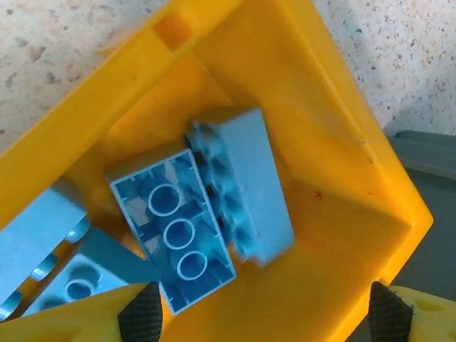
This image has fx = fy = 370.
Sideways distance, fingertips to the light blue lego at <236, 168>?

Left by 0.012 metres.

In the gripper's frame, where vertically is the light blue lego at <236, 168> compared with the gripper's line of pointing?

Up by 0.008 metres.

Teleop check — nudging the hand 0.024 metres forward, would it still be short of the light blue lego at <236, 168>? Return a boolean.

True

